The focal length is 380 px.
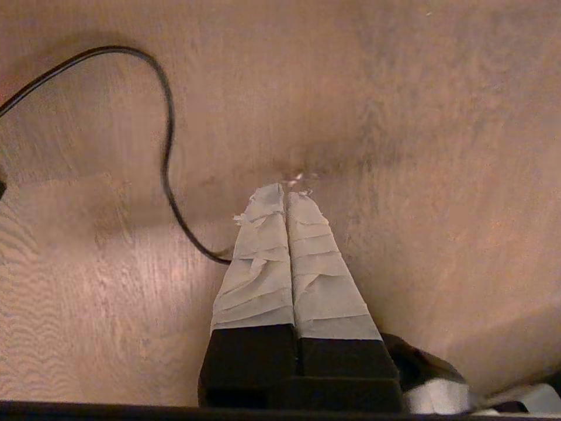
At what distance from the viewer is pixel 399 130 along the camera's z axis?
0.770 m

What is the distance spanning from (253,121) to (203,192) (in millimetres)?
142

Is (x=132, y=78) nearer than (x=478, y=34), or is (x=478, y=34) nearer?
(x=132, y=78)

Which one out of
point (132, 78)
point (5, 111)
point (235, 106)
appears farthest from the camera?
point (235, 106)

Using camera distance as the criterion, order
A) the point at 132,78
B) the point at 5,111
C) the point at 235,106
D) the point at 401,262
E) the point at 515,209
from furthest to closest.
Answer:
the point at 515,209
the point at 401,262
the point at 235,106
the point at 132,78
the point at 5,111

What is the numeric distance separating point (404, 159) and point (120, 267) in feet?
1.922

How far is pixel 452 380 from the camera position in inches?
27.37

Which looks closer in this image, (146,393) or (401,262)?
(146,393)

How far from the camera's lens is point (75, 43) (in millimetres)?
468

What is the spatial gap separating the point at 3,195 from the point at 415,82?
0.719 meters

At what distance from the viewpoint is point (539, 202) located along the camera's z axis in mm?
1066

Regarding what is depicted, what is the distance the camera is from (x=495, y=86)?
848 millimetres

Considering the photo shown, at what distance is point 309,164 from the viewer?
2.302ft

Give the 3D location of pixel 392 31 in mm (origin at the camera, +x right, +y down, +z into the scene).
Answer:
(191, -310, 684)

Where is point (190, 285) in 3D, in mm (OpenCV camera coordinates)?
(-164, 135, 673)

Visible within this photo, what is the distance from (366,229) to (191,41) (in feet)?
1.662

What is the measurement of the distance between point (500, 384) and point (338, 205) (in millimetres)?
1040

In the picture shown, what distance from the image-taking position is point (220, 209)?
2.133 feet

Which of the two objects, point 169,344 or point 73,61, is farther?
point 169,344

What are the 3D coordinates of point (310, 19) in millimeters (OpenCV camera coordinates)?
(44, -300, 606)

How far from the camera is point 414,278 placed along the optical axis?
95.7cm

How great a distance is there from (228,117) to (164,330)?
0.403 meters

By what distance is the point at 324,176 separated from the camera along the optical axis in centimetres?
72.7
